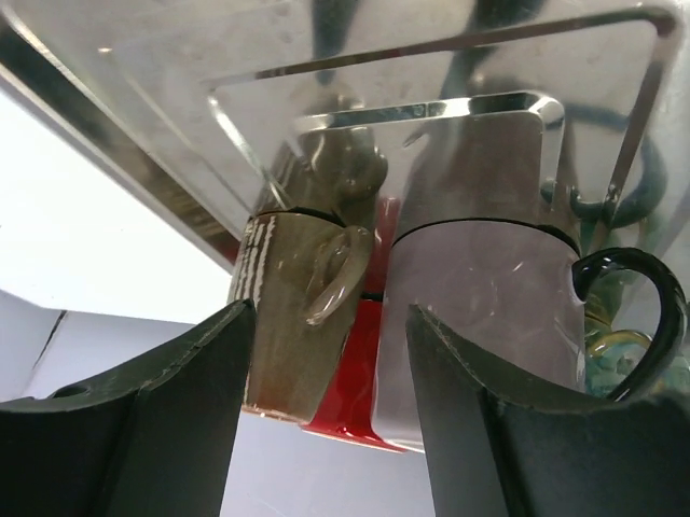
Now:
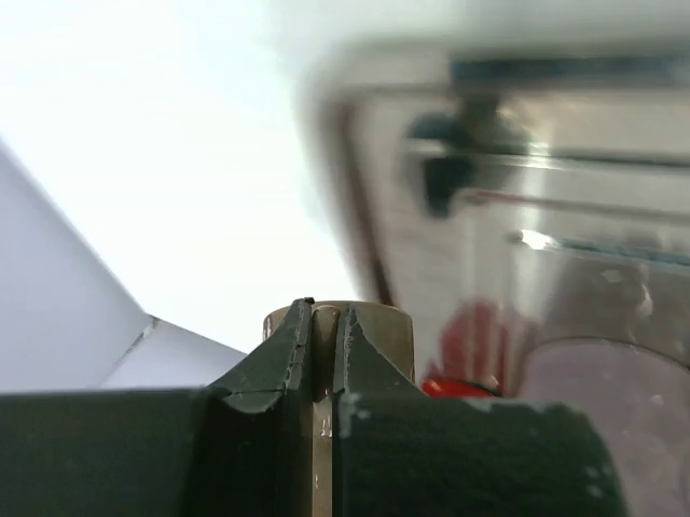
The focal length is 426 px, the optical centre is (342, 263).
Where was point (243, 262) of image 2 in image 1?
[67, 235]
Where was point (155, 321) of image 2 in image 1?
[64, 313]
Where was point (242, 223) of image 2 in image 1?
[24, 194]
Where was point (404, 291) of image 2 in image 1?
[227, 221]
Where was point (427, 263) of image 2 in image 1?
[221, 183]
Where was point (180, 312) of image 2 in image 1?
[69, 299]
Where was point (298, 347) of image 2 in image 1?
on the gripper
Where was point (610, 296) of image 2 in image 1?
[423, 166]
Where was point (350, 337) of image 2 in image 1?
on the gripper
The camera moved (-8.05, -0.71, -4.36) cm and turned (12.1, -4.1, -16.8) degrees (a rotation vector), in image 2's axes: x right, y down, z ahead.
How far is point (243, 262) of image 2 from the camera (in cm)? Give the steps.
Match in image 1: (67, 235)
Lens distortion: small
Corrected for the turn = (67, 235) rotated by (-12.1, 4.1, 16.8) degrees = (116, 253)
Disparity in x = 116 − 243 = -127 px
Pixels from centre = 116 − 342 = -226 px
Depth = (focal length × move right − pixels from centre × move ahead) / disparity = (426 × (-8.05) − (-226) × (-4.36)) / (-127) = (-3429.3 − 985.36) / (-127) = -4414.66 / (-127) = 34.8 cm
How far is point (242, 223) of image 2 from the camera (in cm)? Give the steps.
Match in image 1: (24, 194)
Lens distortion: small
Corrected for the turn = (24, 194) rotated by (-12.1, 4.1, 16.8) degrees = (96, 207)
Disparity in x = 96 − 242 = -146 px
Pixels from centre = 96 − 342 = -246 px
Depth = (focal length × move right − pixels from centre × move ahead) / disparity = (426 × (-8.05) − (-246) × (-4.36)) / (-146) = (-3429.3 − 1072.56) / (-146) = -4501.86 / (-146) = 30.8 cm
